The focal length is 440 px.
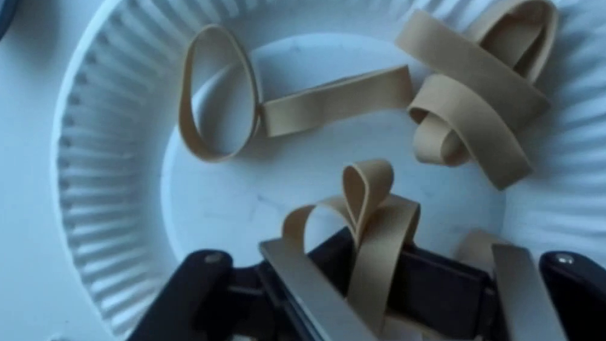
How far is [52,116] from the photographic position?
18.8 centimetres

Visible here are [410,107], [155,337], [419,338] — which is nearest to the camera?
[155,337]

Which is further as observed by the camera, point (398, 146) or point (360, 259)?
point (398, 146)

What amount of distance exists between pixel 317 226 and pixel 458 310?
0.295ft

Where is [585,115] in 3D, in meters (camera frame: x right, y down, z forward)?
(0.100, -0.020, 0.165)

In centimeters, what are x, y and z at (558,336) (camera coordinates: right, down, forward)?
(4.9, 3.2, 8.8)

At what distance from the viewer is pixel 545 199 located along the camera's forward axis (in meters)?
0.170

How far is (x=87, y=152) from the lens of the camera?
0.585 ft

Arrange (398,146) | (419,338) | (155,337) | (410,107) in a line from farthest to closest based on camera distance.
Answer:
(398,146)
(410,107)
(419,338)
(155,337)

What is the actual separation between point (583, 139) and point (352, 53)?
8.9 centimetres

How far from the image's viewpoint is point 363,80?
6.43 inches

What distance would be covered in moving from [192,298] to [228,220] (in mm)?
92

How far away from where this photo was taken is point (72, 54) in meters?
0.180

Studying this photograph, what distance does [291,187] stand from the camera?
0.185 m

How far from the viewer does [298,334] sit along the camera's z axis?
0.310 ft

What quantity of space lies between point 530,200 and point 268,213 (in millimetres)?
102

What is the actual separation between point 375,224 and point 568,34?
0.089m

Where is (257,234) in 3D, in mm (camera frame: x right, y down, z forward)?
(-20, 28, 192)

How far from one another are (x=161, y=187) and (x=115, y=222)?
0.086ft

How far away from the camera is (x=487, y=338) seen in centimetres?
8.9

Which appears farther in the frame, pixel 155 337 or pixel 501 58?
pixel 501 58

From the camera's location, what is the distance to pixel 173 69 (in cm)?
17.2

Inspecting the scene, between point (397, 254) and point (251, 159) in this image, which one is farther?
point (251, 159)
